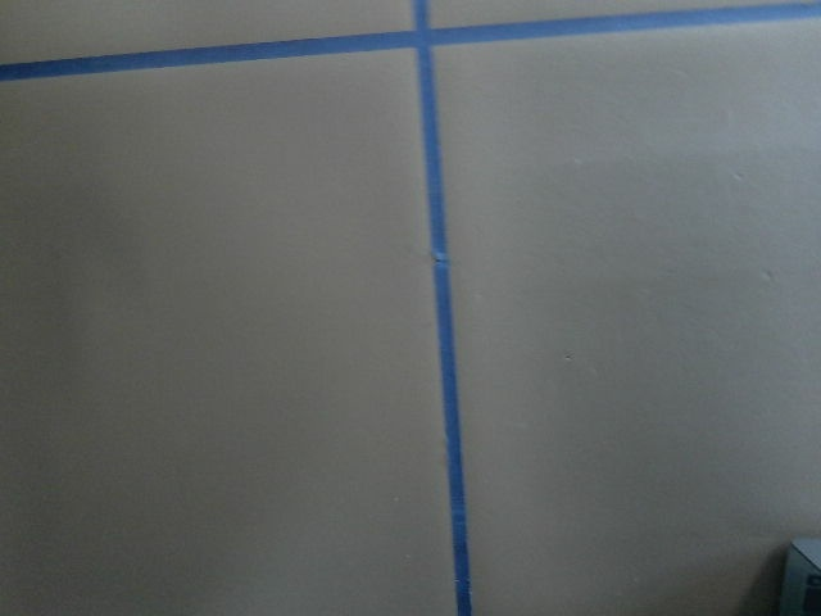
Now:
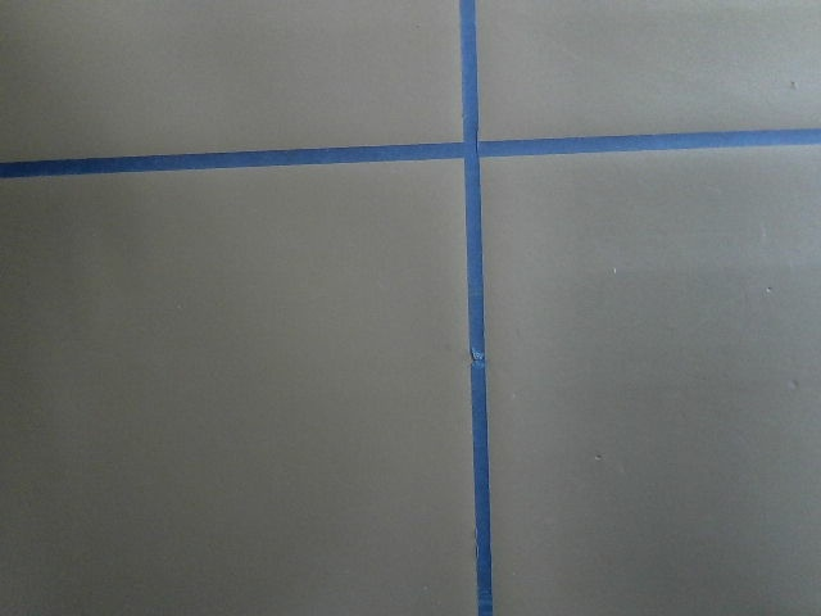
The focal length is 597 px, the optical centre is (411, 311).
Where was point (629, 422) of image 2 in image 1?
[598, 319]
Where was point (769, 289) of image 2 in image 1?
[737, 174]
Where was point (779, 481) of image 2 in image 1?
[754, 374]
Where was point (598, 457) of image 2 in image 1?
[568, 357]
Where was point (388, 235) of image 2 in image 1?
[340, 132]
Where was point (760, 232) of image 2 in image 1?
[725, 116]
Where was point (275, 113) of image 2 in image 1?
[215, 7]
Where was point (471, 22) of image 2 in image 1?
out of view
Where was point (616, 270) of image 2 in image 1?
[579, 160]
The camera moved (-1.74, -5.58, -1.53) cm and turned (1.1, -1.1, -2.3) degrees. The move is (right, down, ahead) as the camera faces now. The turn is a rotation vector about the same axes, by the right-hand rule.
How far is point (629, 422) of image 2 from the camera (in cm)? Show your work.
Same point in image 1: (598, 319)
Lens distortion: small
Corrected for the turn = (598, 319) rotated by (-1.1, 1.1, 2.3) degrees = (610, 338)
Disparity in y = 338 − 422 = -84 px
Pixels from centre = 338 − 311 = 27 px
Depth = (focal length × move down − pixels from centre × move ahead) ÷ disparity = (597 × (-5.58) − 27 × (-1.53)) ÷ (-84) = (-3331.26 − (-41.31)) ÷ (-84) = -3289.95 ÷ (-84) = 39.2 cm
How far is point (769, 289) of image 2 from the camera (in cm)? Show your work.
Same point in image 1: (737, 174)
Lens distortion: small
Corrected for the turn = (737, 174) rotated by (-1.1, 1.1, 2.3) degrees = (756, 198)
Disparity in y = 198 − 289 = -91 px
Pixels from centre = 198 − 311 = -113 px
Depth = (focal length × move down − pixels from centre × move ahead) ÷ disparity = (597 × (-5.58) − (-113) × (-1.53)) ÷ (-91) = (-3331.26 − 172.89) ÷ (-91) = -3504.15 ÷ (-91) = 38.5 cm
